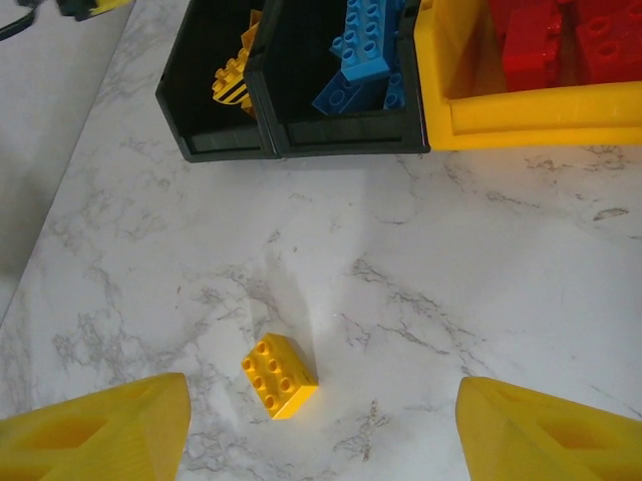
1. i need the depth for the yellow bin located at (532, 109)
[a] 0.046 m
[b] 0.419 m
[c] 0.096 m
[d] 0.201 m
d
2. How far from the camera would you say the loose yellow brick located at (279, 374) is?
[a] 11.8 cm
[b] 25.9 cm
b
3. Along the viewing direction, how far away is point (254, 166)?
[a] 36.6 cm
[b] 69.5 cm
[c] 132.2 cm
a
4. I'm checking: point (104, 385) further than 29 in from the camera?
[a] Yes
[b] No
b
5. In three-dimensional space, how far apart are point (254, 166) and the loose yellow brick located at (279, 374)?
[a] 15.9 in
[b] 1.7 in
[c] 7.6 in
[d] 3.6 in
c
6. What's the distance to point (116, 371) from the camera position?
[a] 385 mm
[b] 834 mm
a
